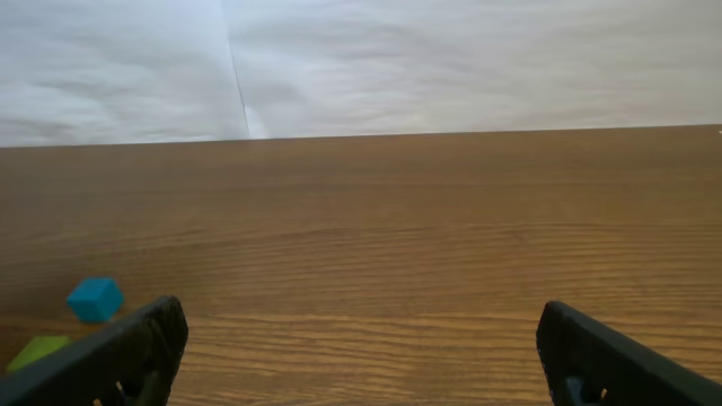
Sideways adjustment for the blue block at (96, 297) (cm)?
For the fingers to line up with the blue block at (96, 297), the hand should shift 22.7 cm to the left.
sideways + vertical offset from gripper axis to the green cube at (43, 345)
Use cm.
Lining the jaws up with the green cube at (43, 345) requires a translation of 23.2 cm to the left and 14.1 cm down.
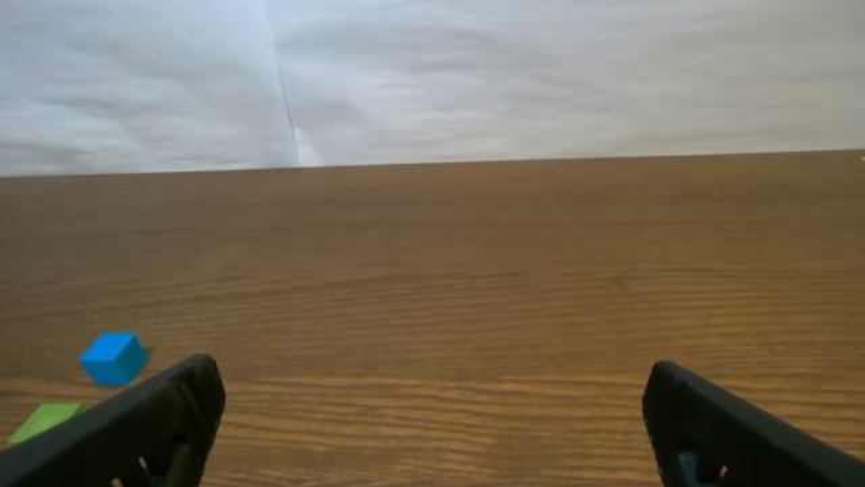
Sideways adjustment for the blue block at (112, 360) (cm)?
For the fingers to line up with the blue block at (112, 360), the hand should shift 22.6 cm to the left.
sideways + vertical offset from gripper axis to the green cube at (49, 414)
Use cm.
Lining the jaws up with the green cube at (49, 414) requires a translation of 23.4 cm to the left and 14.2 cm down.
